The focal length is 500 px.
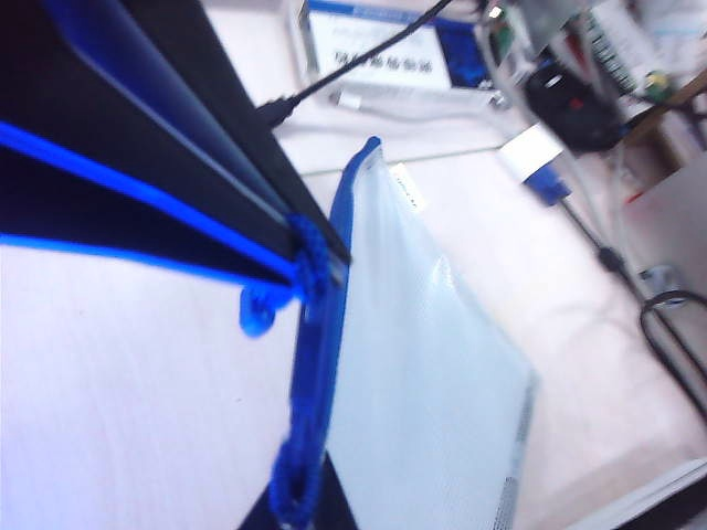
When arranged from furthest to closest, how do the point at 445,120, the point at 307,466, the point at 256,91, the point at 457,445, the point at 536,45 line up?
the point at 536,45
the point at 445,120
the point at 256,91
the point at 457,445
the point at 307,466

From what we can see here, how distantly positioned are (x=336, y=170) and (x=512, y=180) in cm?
17.9

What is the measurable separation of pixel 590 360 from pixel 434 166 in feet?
0.72

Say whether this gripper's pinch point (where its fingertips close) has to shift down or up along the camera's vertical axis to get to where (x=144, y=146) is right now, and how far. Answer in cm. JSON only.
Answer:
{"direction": "up", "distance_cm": 5.3}

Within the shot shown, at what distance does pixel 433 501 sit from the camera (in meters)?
0.34

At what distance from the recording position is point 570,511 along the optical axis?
372mm

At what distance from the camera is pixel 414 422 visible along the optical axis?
36.2cm

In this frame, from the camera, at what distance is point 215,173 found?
79mm

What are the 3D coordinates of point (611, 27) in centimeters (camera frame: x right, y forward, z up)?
(26.1, 52.3, 24.5)

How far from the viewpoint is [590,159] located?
532 millimetres

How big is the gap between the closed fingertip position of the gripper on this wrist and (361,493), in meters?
0.26

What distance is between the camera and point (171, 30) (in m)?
0.08

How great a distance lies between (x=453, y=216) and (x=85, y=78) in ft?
1.33

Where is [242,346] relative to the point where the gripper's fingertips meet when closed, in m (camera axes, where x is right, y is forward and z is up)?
(-0.072, 0.251, -0.020)

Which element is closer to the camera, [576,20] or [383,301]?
[383,301]

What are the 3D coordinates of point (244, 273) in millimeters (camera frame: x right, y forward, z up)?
(-21, 93, -2)

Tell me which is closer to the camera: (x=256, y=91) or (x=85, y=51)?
(x=85, y=51)

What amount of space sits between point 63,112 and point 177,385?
0.29 meters

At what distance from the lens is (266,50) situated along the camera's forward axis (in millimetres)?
460

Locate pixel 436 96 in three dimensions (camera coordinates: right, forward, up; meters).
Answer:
(0.075, 0.489, 0.162)

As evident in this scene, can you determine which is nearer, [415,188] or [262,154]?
[262,154]

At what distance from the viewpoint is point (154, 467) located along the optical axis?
0.30m

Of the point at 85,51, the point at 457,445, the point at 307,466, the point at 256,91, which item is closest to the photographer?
the point at 85,51

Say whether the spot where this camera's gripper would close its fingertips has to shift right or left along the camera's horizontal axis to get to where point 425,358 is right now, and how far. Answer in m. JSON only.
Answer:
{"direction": "right", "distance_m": 0.060}

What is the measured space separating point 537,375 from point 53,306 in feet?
1.17

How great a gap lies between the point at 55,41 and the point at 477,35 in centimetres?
53.7

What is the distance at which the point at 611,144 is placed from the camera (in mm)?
504
